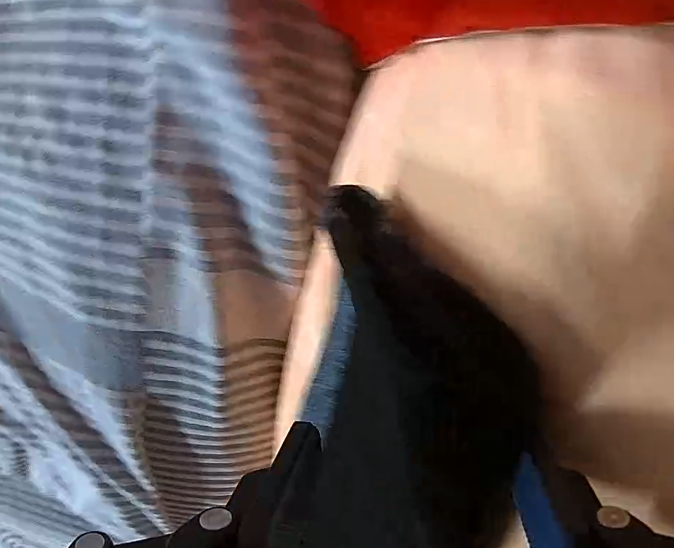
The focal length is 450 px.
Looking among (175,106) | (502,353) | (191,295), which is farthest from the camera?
(191,295)

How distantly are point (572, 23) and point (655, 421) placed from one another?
11.1 cm

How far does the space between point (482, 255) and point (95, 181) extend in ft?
0.70

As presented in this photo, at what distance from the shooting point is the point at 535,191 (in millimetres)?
122

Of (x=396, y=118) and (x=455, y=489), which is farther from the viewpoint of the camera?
(x=396, y=118)

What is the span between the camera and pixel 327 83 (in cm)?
21.9

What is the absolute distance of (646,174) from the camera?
0.280ft

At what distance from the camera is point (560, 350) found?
0.11 metres

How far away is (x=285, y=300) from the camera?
28.8 cm

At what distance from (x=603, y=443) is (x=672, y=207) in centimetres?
6.1

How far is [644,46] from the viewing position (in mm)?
83

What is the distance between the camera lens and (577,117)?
10.6 centimetres

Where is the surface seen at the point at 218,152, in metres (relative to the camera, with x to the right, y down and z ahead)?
(-0.064, -0.064, 0.226)

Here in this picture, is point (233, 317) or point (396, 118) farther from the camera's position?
point (233, 317)

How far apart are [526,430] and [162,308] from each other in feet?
0.74

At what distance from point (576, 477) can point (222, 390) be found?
259mm

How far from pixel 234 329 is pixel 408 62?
0.611 ft

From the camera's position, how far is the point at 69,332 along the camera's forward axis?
0.28 m

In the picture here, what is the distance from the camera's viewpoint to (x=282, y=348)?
30.9 cm

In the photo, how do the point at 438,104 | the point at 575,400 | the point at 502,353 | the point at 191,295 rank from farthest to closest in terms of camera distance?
the point at 191,295 → the point at 438,104 → the point at 502,353 → the point at 575,400

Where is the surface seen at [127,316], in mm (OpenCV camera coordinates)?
(-135, 24, 265)

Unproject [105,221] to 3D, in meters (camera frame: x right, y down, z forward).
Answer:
(-0.138, -0.033, 0.240)

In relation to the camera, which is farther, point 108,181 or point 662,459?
point 108,181
